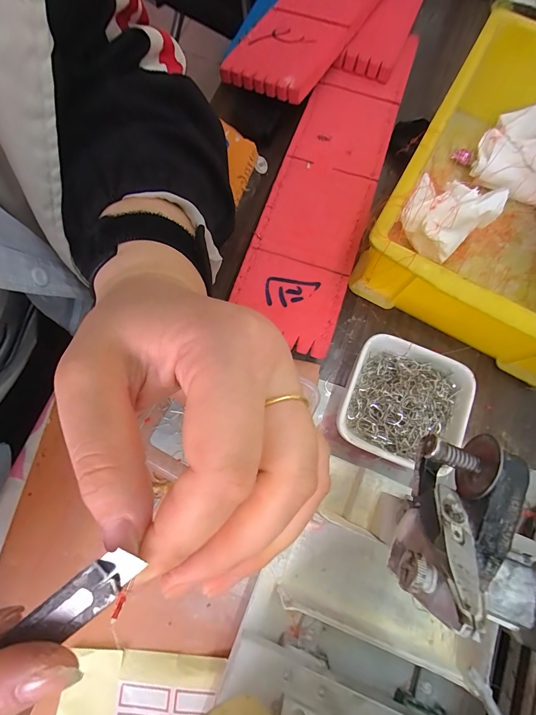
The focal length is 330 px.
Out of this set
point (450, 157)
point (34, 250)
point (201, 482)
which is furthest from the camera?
point (450, 157)

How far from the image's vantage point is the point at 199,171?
0.705 feet

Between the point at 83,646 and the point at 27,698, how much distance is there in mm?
168

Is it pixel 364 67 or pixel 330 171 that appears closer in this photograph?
pixel 330 171

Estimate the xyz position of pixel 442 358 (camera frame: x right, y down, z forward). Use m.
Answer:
(0.123, 0.000, 0.236)

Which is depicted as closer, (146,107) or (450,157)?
(146,107)

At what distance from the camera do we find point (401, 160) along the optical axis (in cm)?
30.3

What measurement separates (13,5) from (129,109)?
5.7 cm

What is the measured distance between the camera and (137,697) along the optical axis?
203 mm

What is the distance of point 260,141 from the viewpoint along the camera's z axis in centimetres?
29.6

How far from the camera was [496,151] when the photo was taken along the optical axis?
0.928 ft

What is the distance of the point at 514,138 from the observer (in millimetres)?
289

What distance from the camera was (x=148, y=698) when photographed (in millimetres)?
203

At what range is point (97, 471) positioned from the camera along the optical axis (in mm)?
93

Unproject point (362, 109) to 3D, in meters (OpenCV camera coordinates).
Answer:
(0.085, -0.222, 0.300)

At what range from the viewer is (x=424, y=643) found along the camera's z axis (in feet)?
0.647

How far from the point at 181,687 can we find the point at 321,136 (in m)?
0.411

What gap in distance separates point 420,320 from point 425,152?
12.0 cm

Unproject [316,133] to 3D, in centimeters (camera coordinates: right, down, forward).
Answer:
(4.2, -19.3, 28.8)

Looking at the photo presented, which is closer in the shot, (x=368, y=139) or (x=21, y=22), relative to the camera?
(x=21, y=22)

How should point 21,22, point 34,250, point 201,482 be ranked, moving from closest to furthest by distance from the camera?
point 201,482 → point 21,22 → point 34,250

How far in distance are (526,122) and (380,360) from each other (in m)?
0.252

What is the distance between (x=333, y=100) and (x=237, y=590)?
40.5 centimetres
